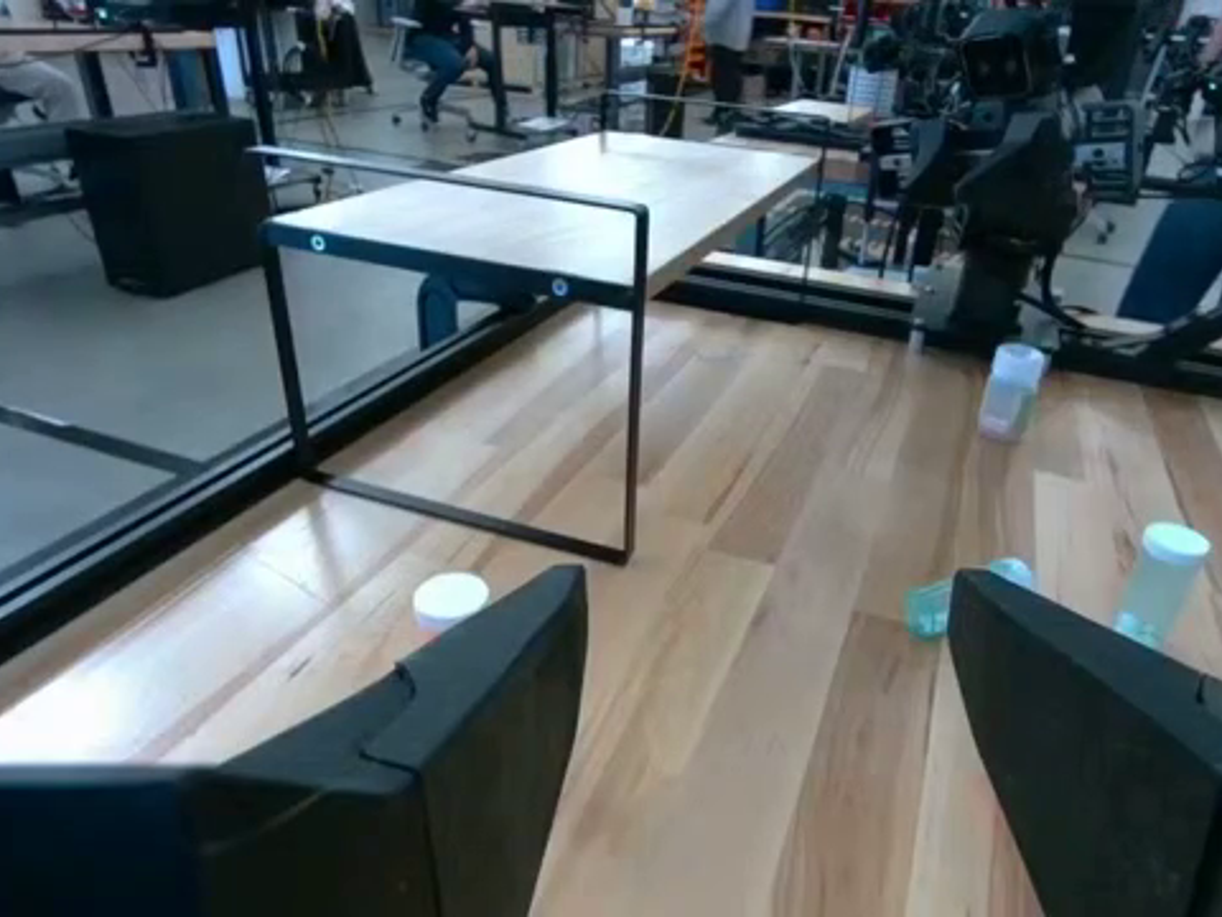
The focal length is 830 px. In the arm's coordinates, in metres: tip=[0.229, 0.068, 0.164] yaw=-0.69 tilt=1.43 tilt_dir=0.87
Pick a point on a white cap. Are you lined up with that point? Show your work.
White cap: pixel (1177, 546)
Where the gripper would land, going straight down: below the image
Offset right in the image ≈ 0.199 m
Offset up in the image ≈ 0.208 m
Image right, in the arm's axes = (cos(yaw), sin(yaw)) = (cos(-0.69), sin(-0.69)) = (0.771, -0.637)
Image up, in the arm's axes = (-sin(yaw), cos(yaw)) = (0.637, 0.771)
Move = offset right * image right + offset up * image up = 0.199 * (0.771, -0.637) + 0.208 * (0.637, 0.771) = (0.286, 0.034) m
Target = tip + move = (0.229, 0.068) + (0.286, 0.034) = (0.515, 0.102) m
Length of the move = sqrt(0.286^2 + 0.034^2) = 0.288 m
Lined up (within 0.02 m)? 0.288 >= 0.02, so no
